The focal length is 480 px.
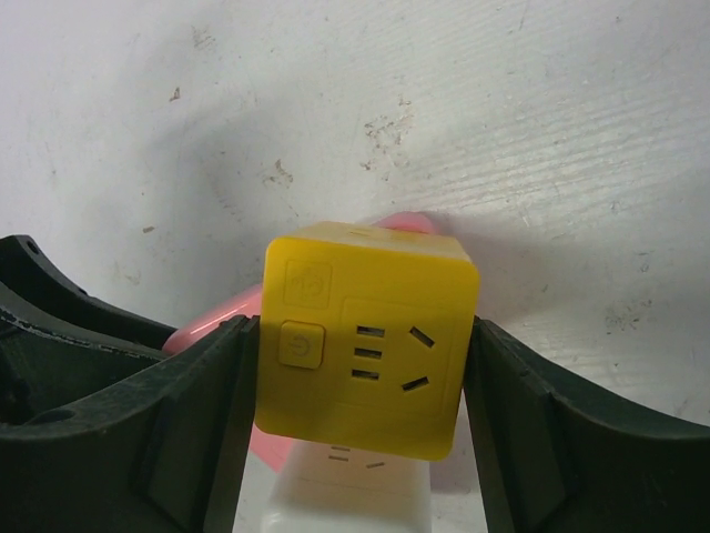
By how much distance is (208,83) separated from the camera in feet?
0.927

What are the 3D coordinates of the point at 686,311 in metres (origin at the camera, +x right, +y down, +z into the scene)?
(0.119, 0.016, 0.168)

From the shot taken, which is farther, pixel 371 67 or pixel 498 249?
pixel 371 67

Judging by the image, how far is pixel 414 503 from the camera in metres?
0.158

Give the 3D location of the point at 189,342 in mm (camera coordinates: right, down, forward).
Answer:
(-74, 34, 219)

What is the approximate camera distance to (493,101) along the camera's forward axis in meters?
0.195

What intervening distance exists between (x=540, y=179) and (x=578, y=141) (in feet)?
0.064

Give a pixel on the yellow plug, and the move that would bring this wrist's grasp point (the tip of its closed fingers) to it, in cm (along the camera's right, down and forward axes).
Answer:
(365,339), offset (0.1, 0.2, -1.8)

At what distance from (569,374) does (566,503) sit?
0.101 feet

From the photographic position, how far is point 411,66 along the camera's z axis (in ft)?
0.697

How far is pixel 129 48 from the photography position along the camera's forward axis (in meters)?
0.317

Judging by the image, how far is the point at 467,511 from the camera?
22.7 cm

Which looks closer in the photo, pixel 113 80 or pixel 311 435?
pixel 311 435

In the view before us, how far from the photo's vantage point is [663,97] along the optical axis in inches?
6.40

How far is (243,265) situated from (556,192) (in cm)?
17.9

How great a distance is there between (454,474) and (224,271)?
17.4 cm

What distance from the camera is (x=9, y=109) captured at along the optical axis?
1.367 ft

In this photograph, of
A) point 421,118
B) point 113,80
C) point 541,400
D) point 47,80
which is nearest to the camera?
point 541,400
